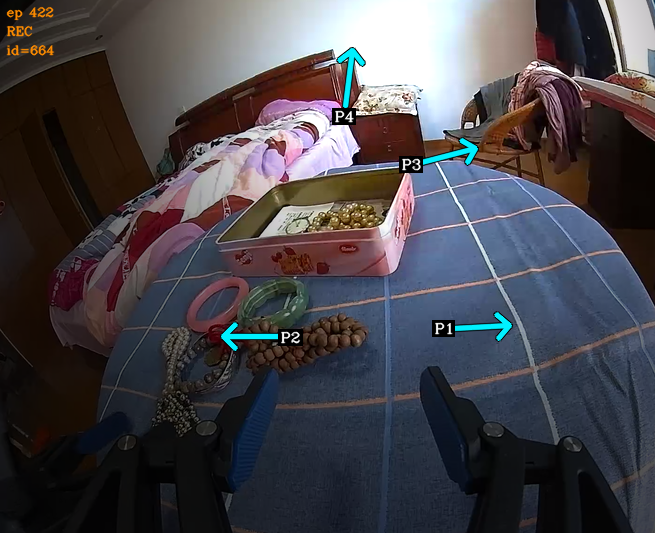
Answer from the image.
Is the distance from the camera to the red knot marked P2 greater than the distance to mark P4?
nope
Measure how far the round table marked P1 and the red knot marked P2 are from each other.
approximately 21.5 cm
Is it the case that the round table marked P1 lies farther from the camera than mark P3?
nope
